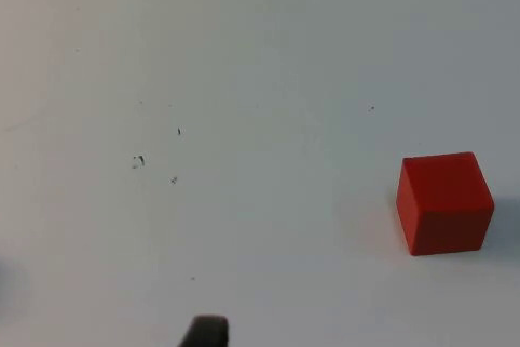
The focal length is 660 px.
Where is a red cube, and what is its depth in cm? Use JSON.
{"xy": [443, 202], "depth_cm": 43.2}
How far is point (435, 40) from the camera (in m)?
0.623
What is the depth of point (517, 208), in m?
0.489
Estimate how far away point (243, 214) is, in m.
0.501
